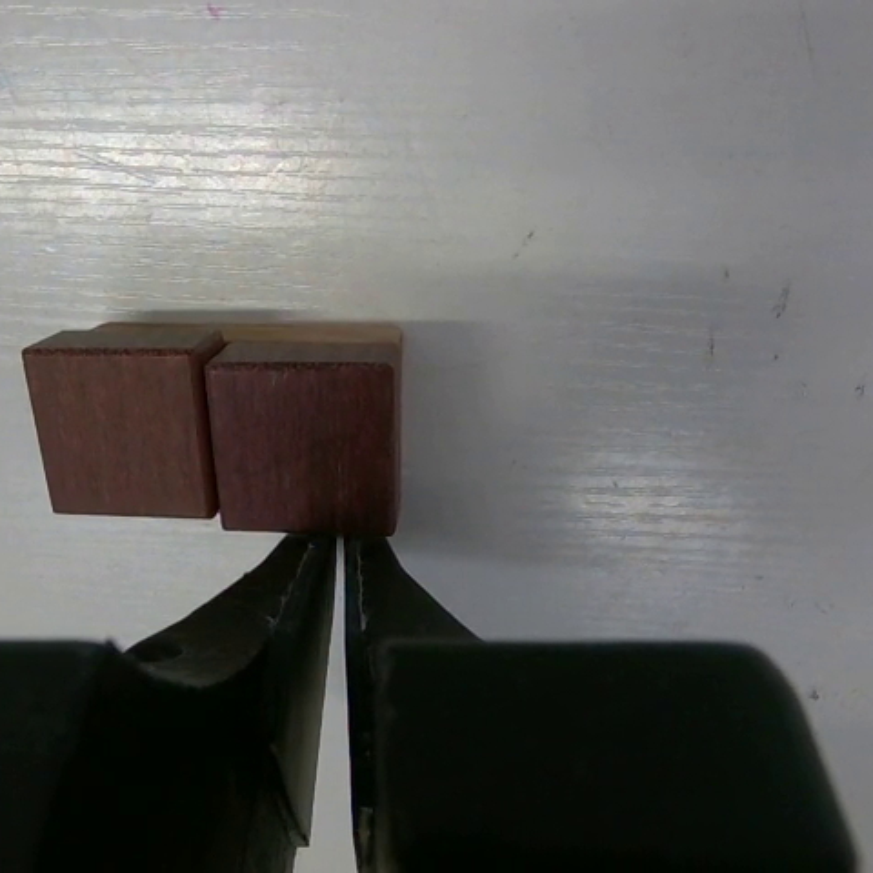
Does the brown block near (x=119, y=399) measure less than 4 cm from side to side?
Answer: yes
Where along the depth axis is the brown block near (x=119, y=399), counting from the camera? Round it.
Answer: 12 cm
